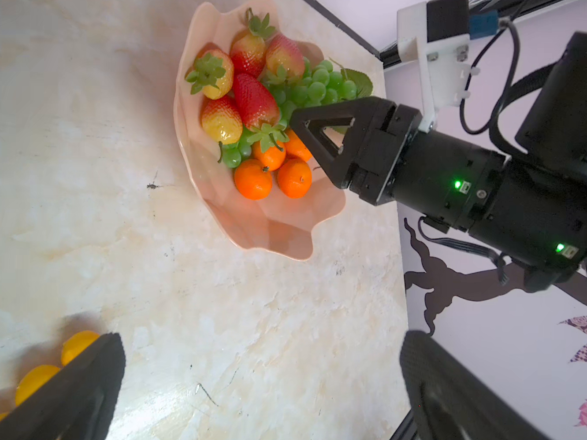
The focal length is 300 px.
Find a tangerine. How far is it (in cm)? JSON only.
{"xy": [254, 181], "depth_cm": 30.7}
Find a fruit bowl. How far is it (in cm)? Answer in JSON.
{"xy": [271, 223], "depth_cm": 32.3}
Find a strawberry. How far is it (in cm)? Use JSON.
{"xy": [248, 47], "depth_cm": 29.2}
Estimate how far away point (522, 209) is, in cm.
17.7
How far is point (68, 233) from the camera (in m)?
0.213
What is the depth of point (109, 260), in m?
0.231
